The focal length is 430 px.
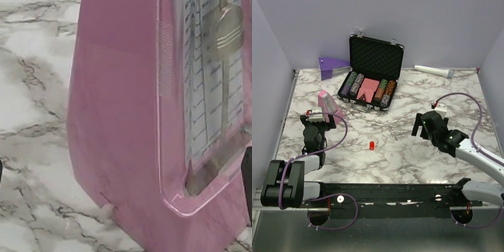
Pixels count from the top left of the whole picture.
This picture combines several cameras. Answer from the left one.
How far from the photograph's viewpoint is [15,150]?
30.3cm

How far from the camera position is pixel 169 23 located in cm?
14.4

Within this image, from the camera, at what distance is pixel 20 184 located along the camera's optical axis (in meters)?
0.288

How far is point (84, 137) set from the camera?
23.4 cm

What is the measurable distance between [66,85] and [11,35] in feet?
0.266

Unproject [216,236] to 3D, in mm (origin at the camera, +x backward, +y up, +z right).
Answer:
(-231, -59, 49)

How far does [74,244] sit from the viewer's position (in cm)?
26.1

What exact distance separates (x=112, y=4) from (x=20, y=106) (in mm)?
190

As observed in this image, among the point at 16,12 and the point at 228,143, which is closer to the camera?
the point at 228,143

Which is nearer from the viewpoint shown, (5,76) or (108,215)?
(108,215)

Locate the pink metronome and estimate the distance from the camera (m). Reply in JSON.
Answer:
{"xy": [121, 158], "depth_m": 0.214}

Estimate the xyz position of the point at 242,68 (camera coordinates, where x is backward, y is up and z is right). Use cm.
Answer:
(-18.9, 2.6, 5.2)

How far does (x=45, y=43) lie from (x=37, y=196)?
143mm

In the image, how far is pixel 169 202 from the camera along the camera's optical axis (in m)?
0.202

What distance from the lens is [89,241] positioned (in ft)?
0.859

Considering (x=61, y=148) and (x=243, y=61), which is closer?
(x=243, y=61)

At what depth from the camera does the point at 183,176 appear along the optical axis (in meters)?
0.202

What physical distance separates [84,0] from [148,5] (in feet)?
0.111
